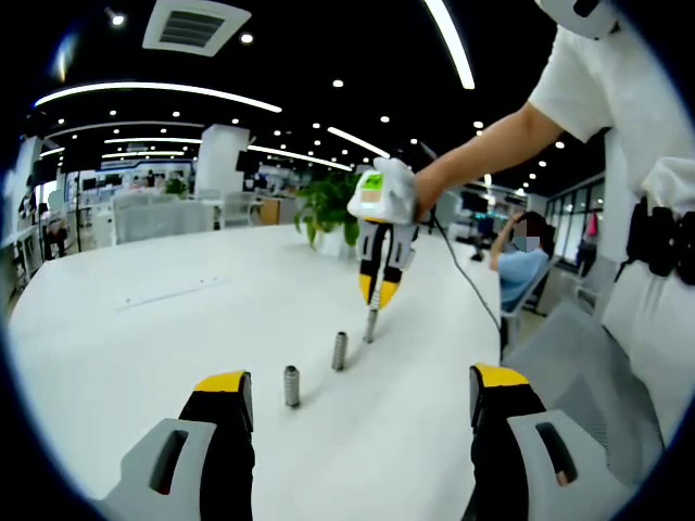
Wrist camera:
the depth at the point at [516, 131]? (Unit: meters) about 0.247 meters
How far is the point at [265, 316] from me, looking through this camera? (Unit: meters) about 0.380 meters
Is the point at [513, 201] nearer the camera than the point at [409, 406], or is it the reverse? the point at [409, 406]
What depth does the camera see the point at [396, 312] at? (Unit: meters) about 0.476 meters
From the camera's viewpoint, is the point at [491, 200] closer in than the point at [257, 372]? no
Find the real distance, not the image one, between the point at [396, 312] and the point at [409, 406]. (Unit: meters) about 0.253 meters
